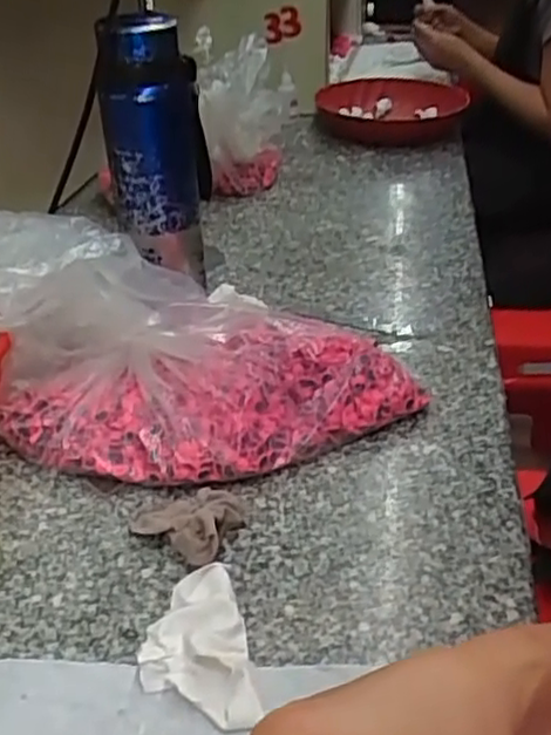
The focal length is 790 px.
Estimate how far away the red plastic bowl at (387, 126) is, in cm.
123.6
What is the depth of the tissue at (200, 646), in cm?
45.8
